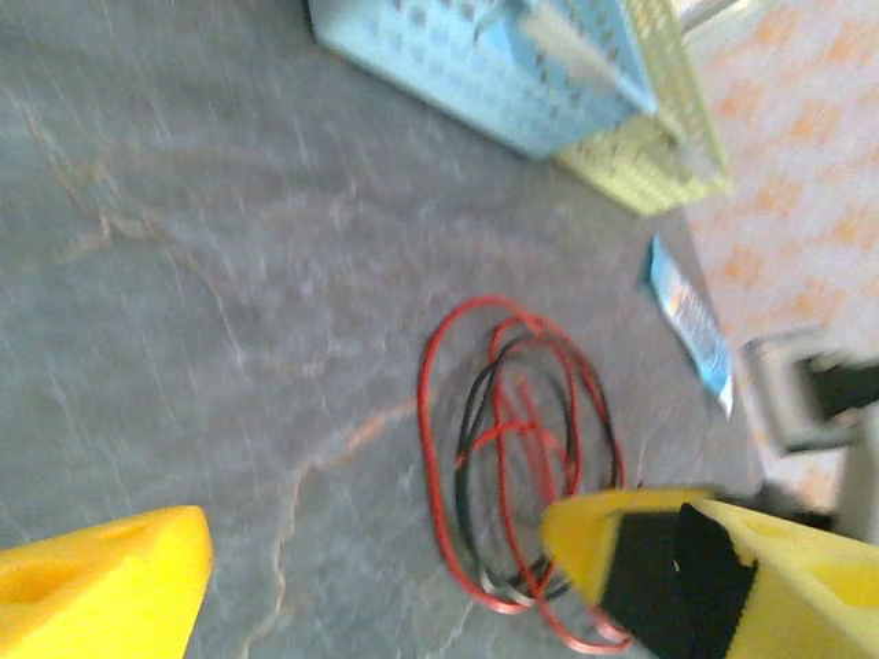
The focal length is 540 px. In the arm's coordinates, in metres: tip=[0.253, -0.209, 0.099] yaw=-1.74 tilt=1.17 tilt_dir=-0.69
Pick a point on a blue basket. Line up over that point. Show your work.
Blue basket: at (492, 81)
Spot straight below the gripper: (200, 558)
Gap right in the image ≈ 0.090 m
Gap up in the image ≈ 0.233 m
Image right, in the arm's axes = (cos(yaw), sin(yaw)) = (cos(-1.74), sin(-1.74)) = (-0.168, -0.986)
Image up, in the arm's axes = (-sin(yaw), cos(yaw)) = (0.986, -0.168)
Move = gap right · image right + gap up · image up = 0.090 · (-0.168, -0.986) + 0.233 · (0.986, -0.168) = (0.215, -0.128) m
Goal = tip + move = (0.253, -0.209) + (0.215, -0.128) = (0.468, -0.337) m
Length of the move = √(0.215² + (-0.128)²) = 0.250 m
Lined up before moving (within 0.02 m)? 0.250 ≥ 0.02, so no
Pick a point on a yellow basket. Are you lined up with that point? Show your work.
Yellow basket: at (629, 164)
Spot straight below the gripper: (200, 558)
Gap right in the image ≈ 0.265 m
Gap up in the image ≈ 0.296 m
Image right, in the arm's axes = (cos(yaw), sin(yaw)) = (cos(-1.74), sin(-1.74)) = (-0.168, -0.986)
Image up, in the arm's axes = (-sin(yaw), cos(yaw)) = (0.986, -0.168)
Move = gap right · image right + gap up · image up = 0.265 · (-0.168, -0.986) + 0.296 · (0.986, -0.168) = (0.247, -0.311) m
Goal = tip + move = (0.253, -0.209) + (0.247, -0.311) = (0.500, -0.520) m
Length of the move = √(0.247² + (-0.311)²) = 0.397 m
Lined up (within 0.02 m)? 0.397 ≥ 0.02, so no
